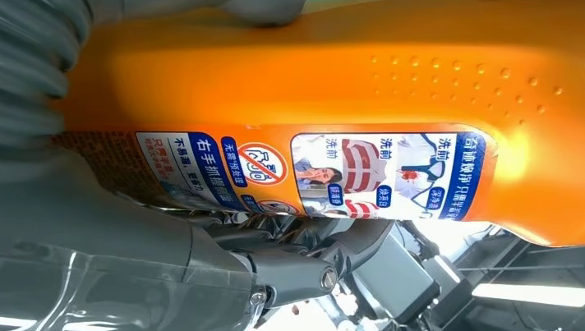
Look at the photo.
- Point <384, 274> or point <414, 235>: which one is nearer the camera?
= point <384, 274>
- Under 10 ft from the camera, point <357, 290>? Reply YES or NO.
= YES
- What depth would a depth sensor at the camera report for point <407, 314>? (Unit: feet) Number only.
= 4.6
- For the log: distance between point <414, 235> and point <357, 290>? (Unit: feet) Number only.
= 1.3
